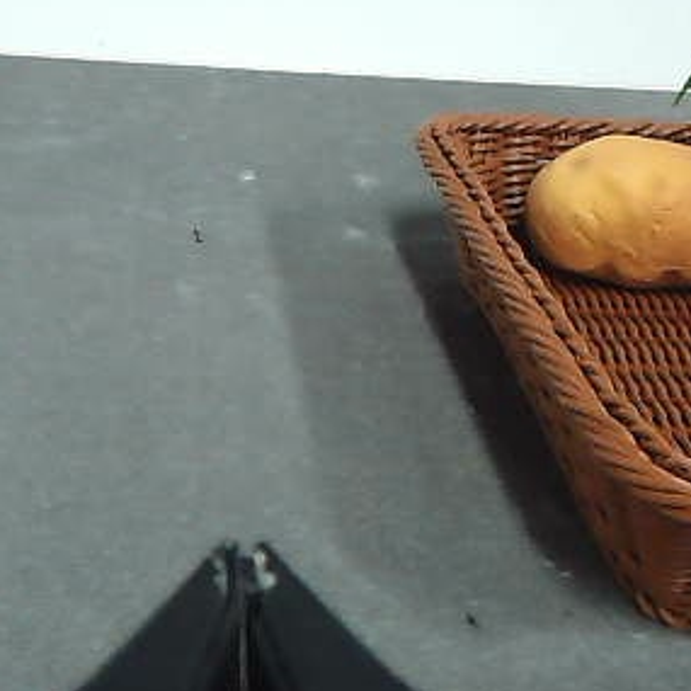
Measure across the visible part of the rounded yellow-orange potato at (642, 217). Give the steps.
Real size ≈ 6.0 cm
Endpoints: (629, 284), (658, 141)
Size in the image = √((658 − 629)² + (284 − 141)²) = 146 px
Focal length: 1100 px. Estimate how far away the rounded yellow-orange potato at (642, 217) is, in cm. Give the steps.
Distance from the camera = focal length × real size ÷ size in the image = 1100 × 6.0 ÷ 146 = 45.2 cm
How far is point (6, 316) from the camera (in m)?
0.431
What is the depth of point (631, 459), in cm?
27.1
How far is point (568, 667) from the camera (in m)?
0.295
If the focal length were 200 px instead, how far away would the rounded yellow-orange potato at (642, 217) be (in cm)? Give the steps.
Distance from the camera = focal length × real size ÷ size in the image = 200 × 6.0 ÷ 146 = 8.2 cm
